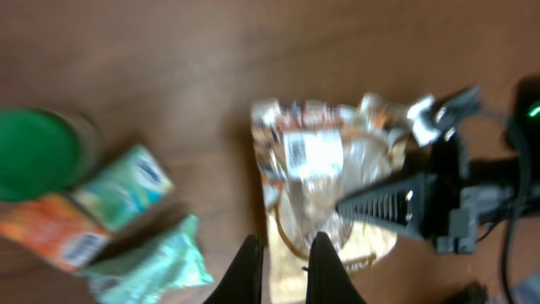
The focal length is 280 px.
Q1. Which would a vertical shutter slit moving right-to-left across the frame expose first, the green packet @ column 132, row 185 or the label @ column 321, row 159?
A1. the label

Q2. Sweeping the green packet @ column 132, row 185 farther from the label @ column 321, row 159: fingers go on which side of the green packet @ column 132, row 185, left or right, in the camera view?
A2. right

